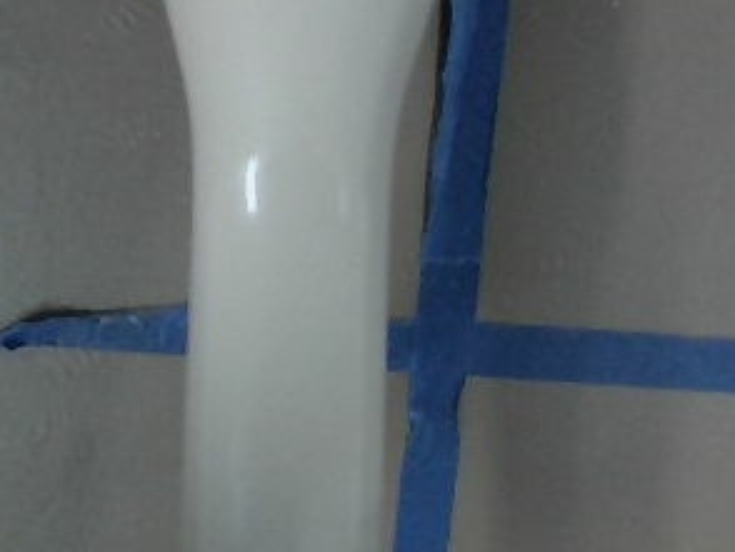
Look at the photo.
| the point at (708, 373) range from camera | 20 cm |
| camera-to-point at (593, 111) distance | 19 cm |
| proximity winner the point at (581, 123) vs the point at (243, 213) | The point at (243, 213) |
| the point at (613, 353) camera depth | 20 cm |
| viewer distance to the point at (418, 173) | 19 cm |
| the point at (626, 201) depth | 19 cm |
| point-to-point distance the point at (708, 373)–the point at (593, 111) | 5 cm |
| spatial distance the point at (613, 353) to the point at (418, 173) | 5 cm |
